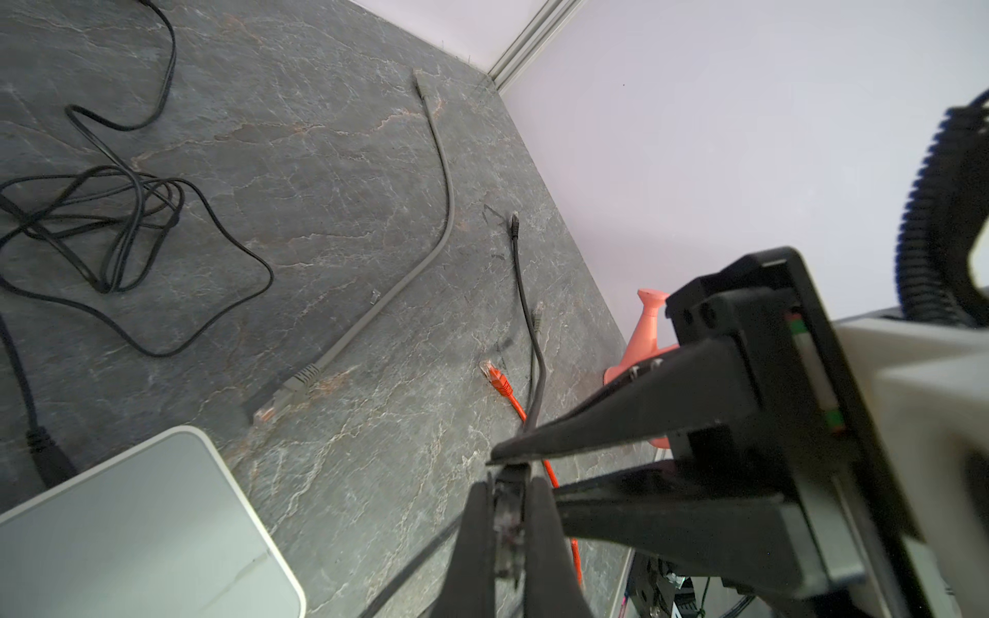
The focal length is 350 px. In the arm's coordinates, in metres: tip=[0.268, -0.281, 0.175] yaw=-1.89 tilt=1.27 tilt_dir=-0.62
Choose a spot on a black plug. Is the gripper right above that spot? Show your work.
Black plug: pixel (508, 513)
Spot straight below the gripper: (497, 505)
Error right in the picture: about -0.003 m
Error up in the picture: about -0.002 m
Picture right, in the arm's axes = (cos(yaw), sin(yaw)) = (cos(-1.89), sin(-1.89)) = (-0.314, -0.949)
Picture up, in the arm's axes = (-sin(yaw), cos(yaw)) = (0.949, -0.314)
Move = error right * picture right + error up * picture up = -0.003 * (-0.314, -0.949) + (-0.002) * (0.949, -0.314) = (-0.001, 0.003) m
Goal = tip + move = (0.268, -0.281) + (-0.001, 0.003) = (0.267, -0.278) m
Distance to move = sqrt((-0.001)^2 + 0.003^2) = 0.003 m
Lined up (within 0.02 m)? 0.003 < 0.02, so yes
